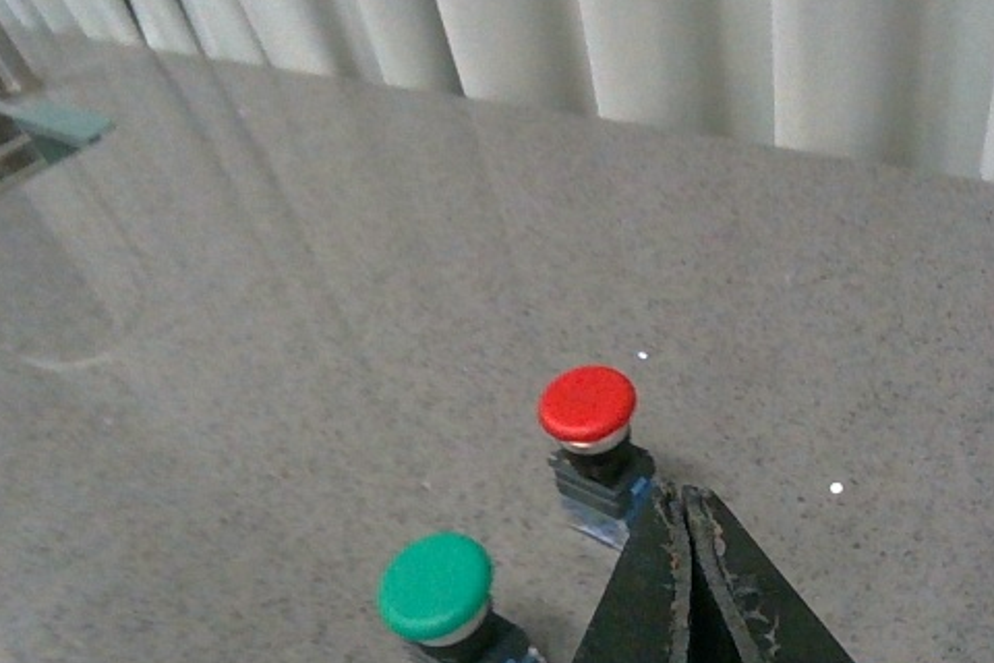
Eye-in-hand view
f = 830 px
which direction does the red button at pixel (587,405) need to be dragged to reach the green button at pixel (433,587), right or left?
Answer:
left
To head to the green button at pixel (433,587), should the red button at pixel (587,405) move down or up in the image?
Answer:
down
Would a 9 centimetres gap between the fingers be wide enough for the green button at pixel (433,587)?
Answer:
yep
Is the red button at pixel (587,405) narrow enough for a parallel gripper with a 2 centimetres stroke?
Answer:
nope
